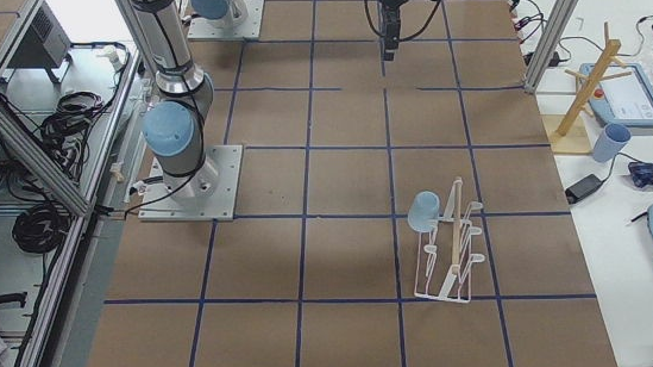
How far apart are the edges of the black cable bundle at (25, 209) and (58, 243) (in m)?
0.240
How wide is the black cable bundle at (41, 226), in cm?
22.2
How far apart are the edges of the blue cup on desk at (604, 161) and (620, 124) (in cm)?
11.9
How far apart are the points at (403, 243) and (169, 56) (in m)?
0.706
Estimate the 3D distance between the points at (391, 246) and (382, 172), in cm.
24.2
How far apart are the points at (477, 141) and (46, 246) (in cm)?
178.3
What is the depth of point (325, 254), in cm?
112.5
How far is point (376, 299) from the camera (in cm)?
106.2
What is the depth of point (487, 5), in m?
1.636
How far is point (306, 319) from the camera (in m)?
1.038
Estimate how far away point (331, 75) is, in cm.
145.0
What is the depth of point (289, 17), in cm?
161.4
